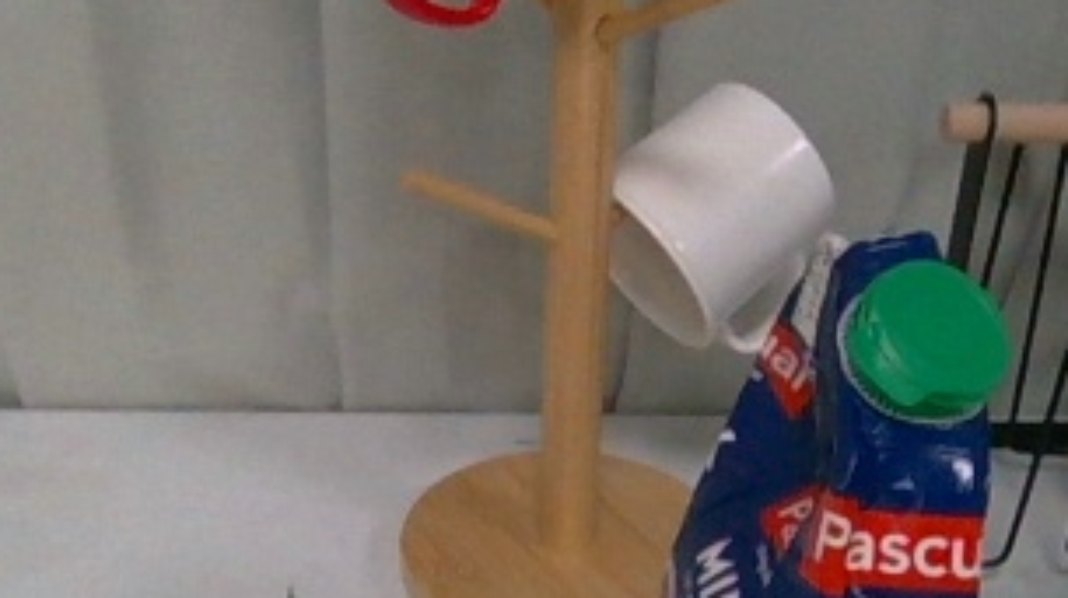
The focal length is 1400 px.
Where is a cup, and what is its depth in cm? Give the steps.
Pixel: (726, 197)
Edge pixels: (650, 321), (776, 106)
Size in the image = √((776 - 650)² + (321 - 106)²) = 249 px
Physical size ≈ 8.5 cm
Distance = focal length · physical size / size in the image = 1400 · 8.5 / 249 = 47.8 cm
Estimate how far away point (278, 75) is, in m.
0.525
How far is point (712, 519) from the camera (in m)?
0.352
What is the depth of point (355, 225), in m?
0.560
